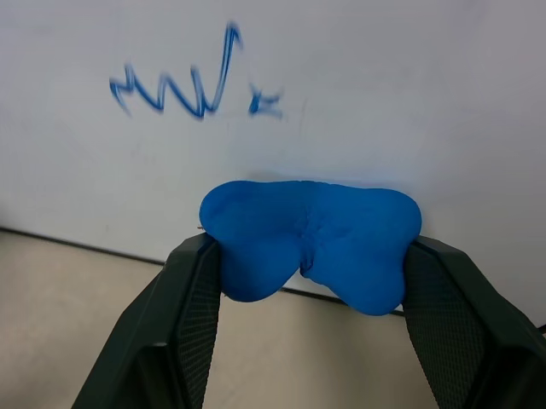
What is the depth value of point [378, 48], in centimetres?
=> 7.1
What is the depth value of point [523, 210], in centimetres?
=> 9.1
What is the depth value of point [126, 114], in centimetres?
=> 9.9
What is the depth value of point [83, 25], in centimetres?
=> 8.0
What is the depth value of point [113, 57], in centimetres?
=> 8.6
What is the depth value of point [443, 154], in centimetres?
=> 8.5
